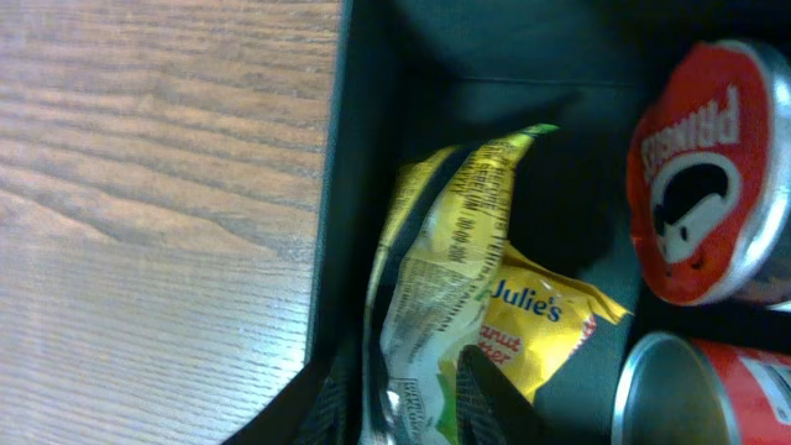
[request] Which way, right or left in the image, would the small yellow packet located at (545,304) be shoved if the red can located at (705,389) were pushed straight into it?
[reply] left
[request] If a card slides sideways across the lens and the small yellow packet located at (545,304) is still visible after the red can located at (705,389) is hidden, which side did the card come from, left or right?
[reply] right
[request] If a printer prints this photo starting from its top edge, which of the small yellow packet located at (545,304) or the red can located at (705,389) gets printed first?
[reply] the small yellow packet
